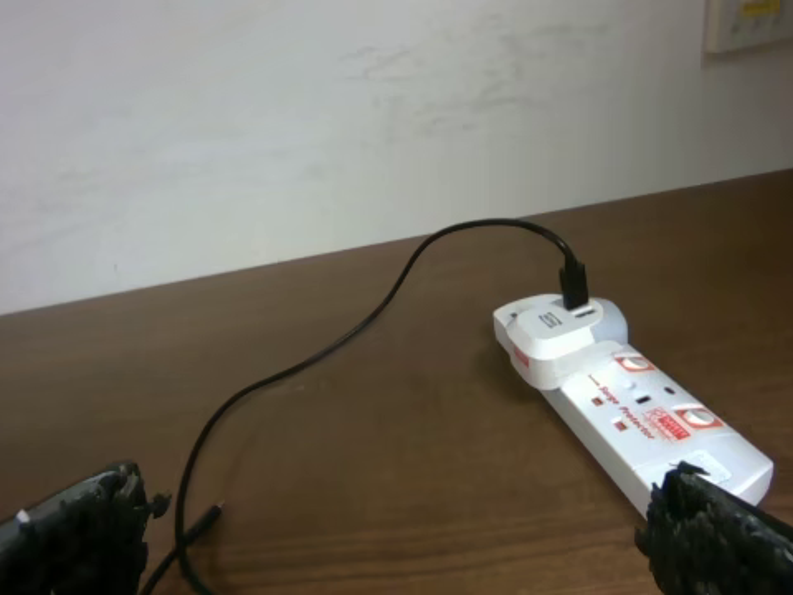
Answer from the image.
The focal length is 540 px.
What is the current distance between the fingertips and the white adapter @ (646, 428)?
Around 0.233m.
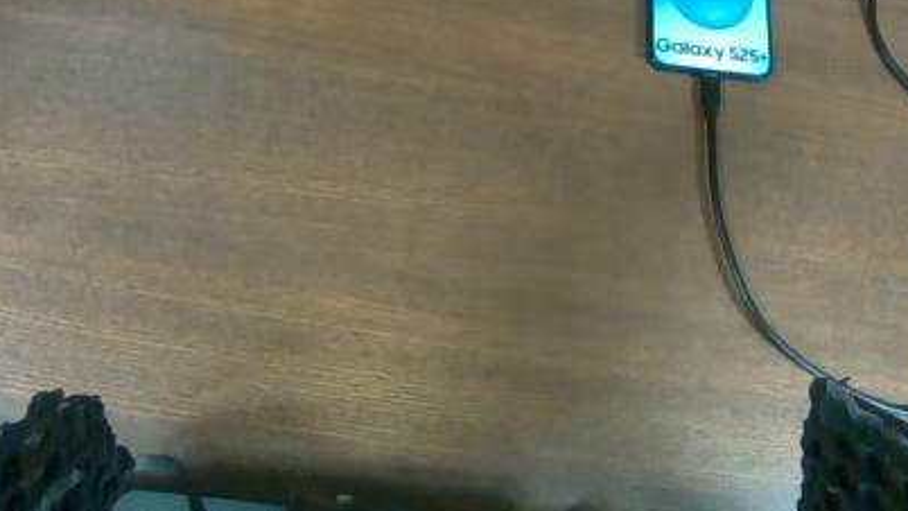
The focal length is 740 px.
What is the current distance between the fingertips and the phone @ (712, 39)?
Around 0.385m.
